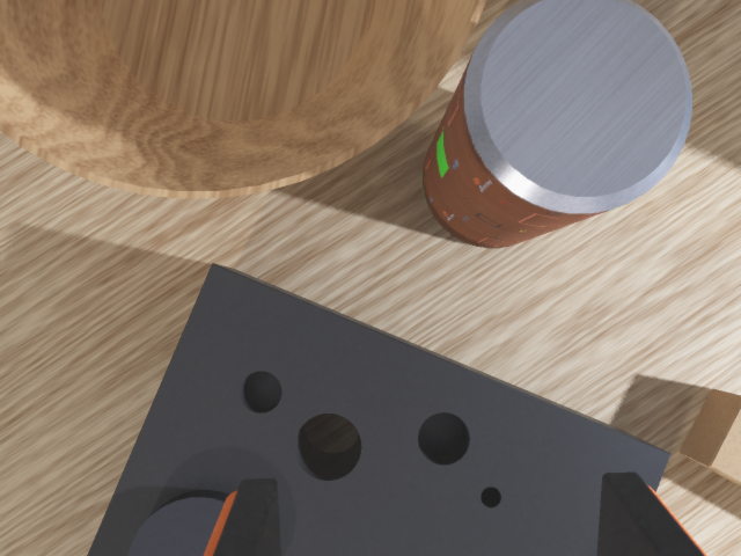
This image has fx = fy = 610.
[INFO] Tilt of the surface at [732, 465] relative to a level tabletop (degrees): 0°
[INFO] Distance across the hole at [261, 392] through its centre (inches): 0.7 inches
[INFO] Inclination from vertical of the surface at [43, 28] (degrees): 35°
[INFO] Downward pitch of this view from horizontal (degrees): 87°
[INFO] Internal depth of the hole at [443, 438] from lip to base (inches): 0.6 inches
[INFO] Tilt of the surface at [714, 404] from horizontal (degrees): 90°
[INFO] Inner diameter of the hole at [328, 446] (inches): 1.0 inches
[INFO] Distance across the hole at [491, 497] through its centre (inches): 0.3 inches
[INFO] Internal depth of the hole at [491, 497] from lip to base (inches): 0.5 inches
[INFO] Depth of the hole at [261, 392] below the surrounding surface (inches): 0.5 inches
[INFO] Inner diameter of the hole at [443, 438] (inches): 0.8 inches
